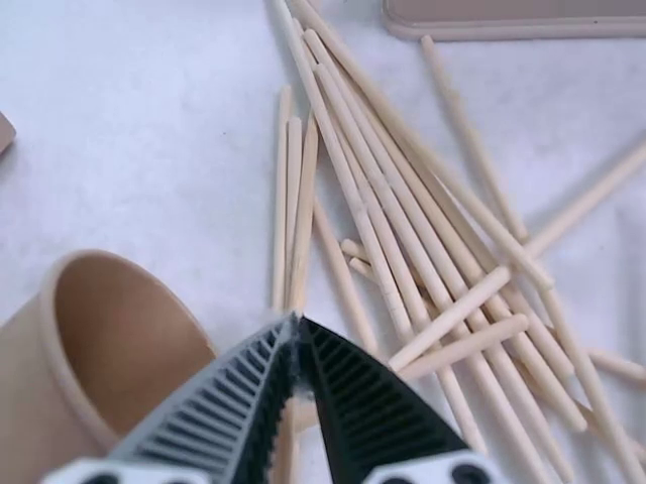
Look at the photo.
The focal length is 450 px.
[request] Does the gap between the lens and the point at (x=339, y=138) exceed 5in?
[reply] yes
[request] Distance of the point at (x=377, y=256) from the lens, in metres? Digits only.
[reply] 0.16
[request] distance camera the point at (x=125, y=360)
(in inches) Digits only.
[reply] 6
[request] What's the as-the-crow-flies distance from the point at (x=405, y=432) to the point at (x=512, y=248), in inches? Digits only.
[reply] 3
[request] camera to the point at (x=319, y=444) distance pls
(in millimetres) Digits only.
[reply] 147
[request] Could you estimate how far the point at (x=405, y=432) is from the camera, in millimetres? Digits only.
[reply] 86
